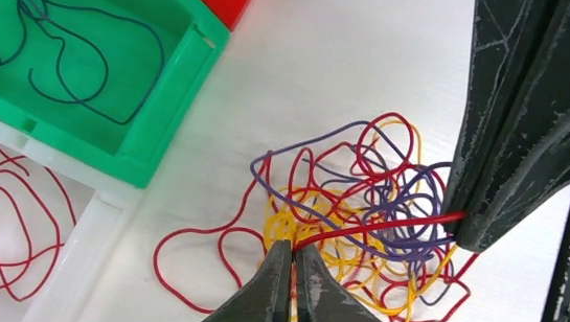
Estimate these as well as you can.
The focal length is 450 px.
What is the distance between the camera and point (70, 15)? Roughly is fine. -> About 333 mm.
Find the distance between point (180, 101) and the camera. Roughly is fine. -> About 296 mm.
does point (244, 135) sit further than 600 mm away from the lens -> No.
